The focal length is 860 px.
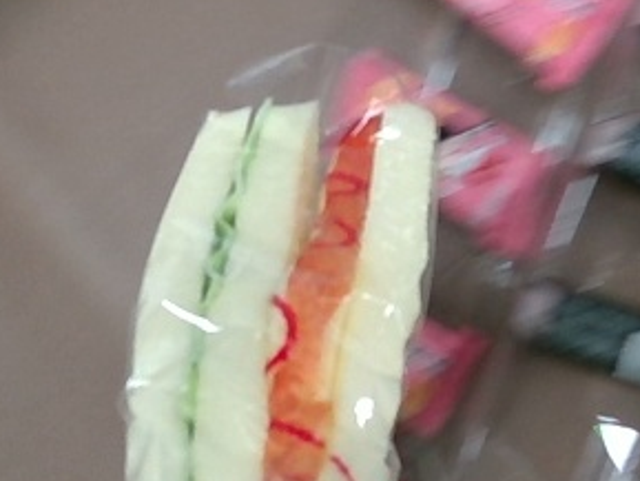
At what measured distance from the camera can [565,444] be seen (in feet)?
1.632

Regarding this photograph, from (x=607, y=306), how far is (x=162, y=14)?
1.014 feet

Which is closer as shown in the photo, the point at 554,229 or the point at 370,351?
the point at 370,351

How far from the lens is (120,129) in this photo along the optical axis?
51.5 centimetres

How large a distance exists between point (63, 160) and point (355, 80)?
192 millimetres

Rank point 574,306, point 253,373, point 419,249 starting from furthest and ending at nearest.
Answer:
1. point 574,306
2. point 419,249
3. point 253,373

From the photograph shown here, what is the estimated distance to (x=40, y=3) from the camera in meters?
0.516

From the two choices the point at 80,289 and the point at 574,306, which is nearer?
the point at 574,306

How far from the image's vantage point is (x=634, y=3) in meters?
0.492

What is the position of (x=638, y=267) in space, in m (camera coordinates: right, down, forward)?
(0.184, 0.015, 0.494)

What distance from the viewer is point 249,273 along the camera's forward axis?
141mm

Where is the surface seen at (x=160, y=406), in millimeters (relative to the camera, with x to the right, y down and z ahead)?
(-24, 25, 128)

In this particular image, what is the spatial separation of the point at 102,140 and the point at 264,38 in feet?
0.380

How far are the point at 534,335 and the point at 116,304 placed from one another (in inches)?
10.29

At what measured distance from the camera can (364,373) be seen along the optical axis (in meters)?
0.133

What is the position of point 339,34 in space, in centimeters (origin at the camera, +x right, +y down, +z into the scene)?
(1.2, -12.2, 50.5)

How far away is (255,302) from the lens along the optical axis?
13.8cm

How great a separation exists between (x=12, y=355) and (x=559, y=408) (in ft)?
1.085

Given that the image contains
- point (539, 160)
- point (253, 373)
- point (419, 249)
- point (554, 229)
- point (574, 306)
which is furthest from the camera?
point (554, 229)

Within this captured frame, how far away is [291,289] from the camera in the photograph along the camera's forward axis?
13.9 cm

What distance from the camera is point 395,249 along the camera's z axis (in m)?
0.147

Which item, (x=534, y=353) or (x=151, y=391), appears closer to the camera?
(x=151, y=391)
